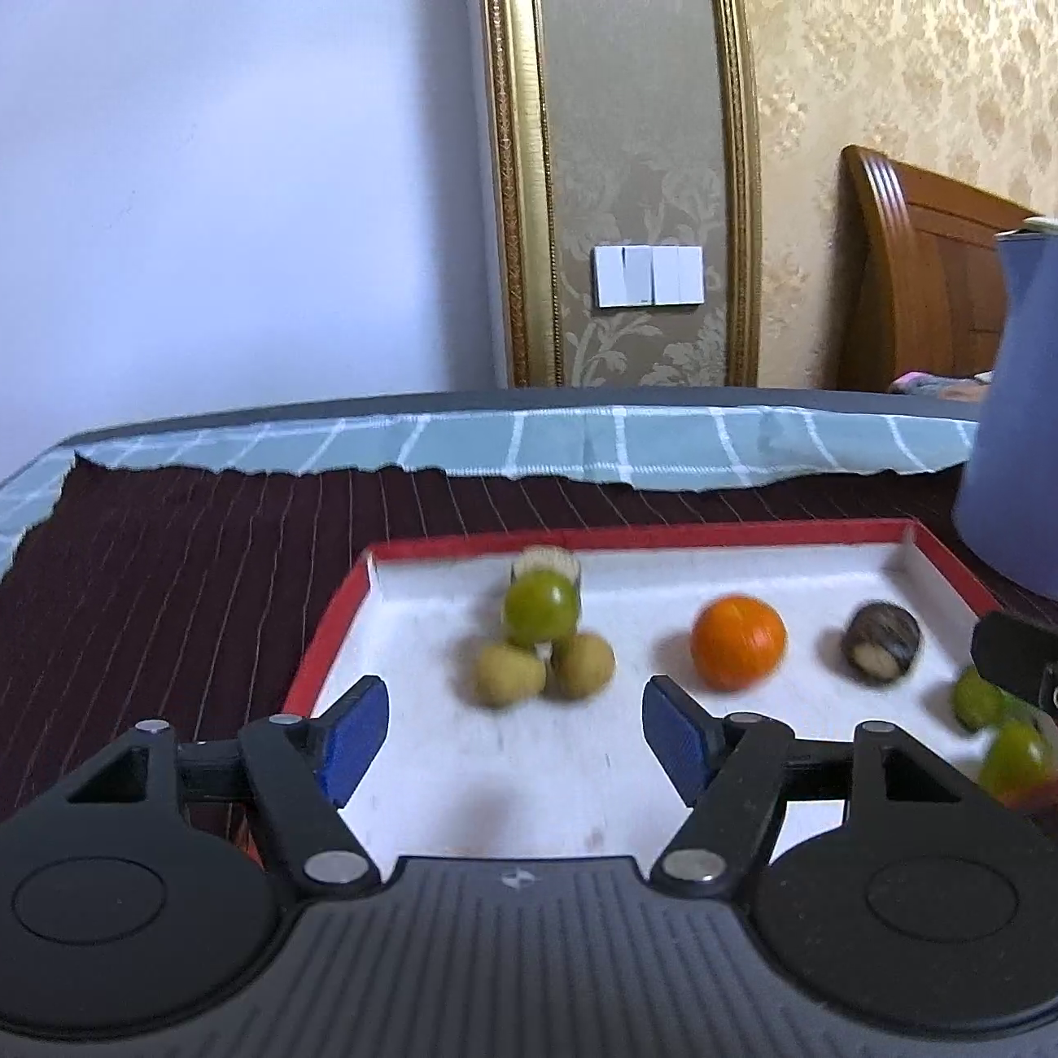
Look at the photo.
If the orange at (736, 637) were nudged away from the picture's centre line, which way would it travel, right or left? right
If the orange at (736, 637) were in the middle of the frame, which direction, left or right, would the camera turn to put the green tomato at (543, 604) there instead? left
